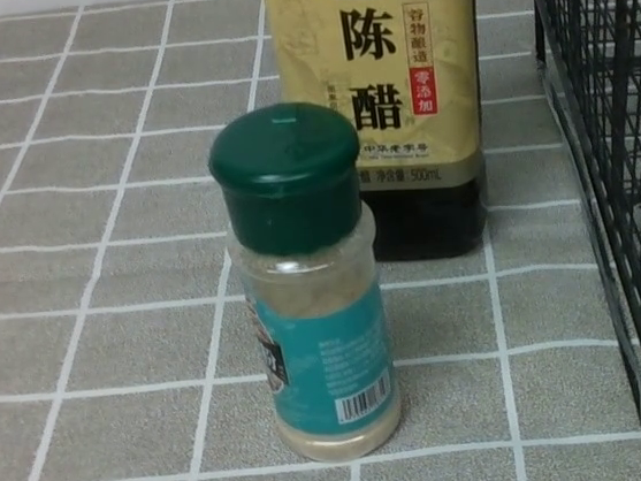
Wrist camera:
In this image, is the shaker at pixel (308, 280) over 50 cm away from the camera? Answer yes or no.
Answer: No
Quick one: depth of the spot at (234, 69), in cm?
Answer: Roughly 50.2 cm
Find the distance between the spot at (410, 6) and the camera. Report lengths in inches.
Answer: Roughly 12.0 in
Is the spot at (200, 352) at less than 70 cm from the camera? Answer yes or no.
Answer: Yes
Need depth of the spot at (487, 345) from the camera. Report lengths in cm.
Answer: Roughly 32.9 cm
